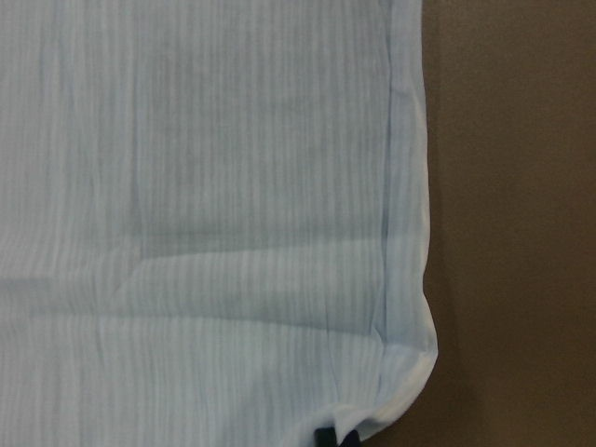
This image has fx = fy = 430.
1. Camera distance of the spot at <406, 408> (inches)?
Approximately 7.1 inches.
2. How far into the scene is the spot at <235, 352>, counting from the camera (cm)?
Approximately 19.2 centimetres.
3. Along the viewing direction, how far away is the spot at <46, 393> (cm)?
Approximately 19.9 centimetres.
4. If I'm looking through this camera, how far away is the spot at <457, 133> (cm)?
Approximately 18.8 centimetres.
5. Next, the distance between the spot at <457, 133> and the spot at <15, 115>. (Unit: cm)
Approximately 20.8 centimetres.
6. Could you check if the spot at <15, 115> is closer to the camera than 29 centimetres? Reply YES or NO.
YES.
